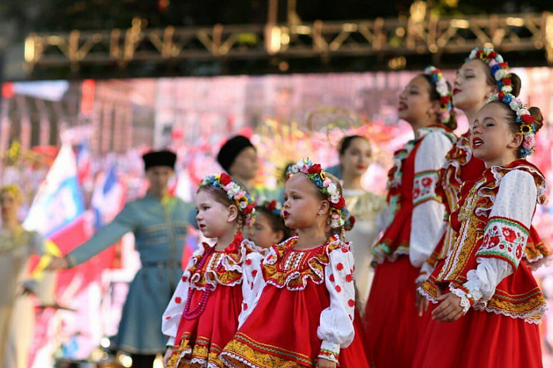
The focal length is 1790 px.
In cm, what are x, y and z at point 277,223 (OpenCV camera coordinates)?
(0, 21, 943)

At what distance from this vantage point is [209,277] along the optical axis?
8141 mm

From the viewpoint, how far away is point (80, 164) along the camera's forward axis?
15.7m

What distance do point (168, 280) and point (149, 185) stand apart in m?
0.84

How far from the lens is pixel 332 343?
7.21 m

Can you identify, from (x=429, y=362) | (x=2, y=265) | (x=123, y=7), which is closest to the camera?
(x=429, y=362)

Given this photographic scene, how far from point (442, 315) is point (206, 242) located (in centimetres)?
202

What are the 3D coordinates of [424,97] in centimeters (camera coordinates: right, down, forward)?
(74, -43, 895)

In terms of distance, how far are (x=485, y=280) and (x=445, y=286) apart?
0.47m

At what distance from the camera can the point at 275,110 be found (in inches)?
595

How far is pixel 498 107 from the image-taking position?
7.22m

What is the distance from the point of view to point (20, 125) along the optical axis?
52.0ft

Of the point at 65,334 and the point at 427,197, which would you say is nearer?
the point at 427,197

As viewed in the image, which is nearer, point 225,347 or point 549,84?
point 225,347

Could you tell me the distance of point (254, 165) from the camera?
421 inches

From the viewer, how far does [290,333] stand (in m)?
7.43

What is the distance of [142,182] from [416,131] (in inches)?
271

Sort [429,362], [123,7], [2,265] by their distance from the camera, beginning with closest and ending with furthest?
[429,362], [2,265], [123,7]

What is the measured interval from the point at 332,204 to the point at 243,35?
11160 millimetres

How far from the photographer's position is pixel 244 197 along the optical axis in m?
8.36

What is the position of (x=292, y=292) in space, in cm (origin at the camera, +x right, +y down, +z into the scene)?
(7, 46, 751)

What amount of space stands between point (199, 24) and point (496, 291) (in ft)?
43.8

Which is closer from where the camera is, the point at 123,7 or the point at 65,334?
the point at 65,334
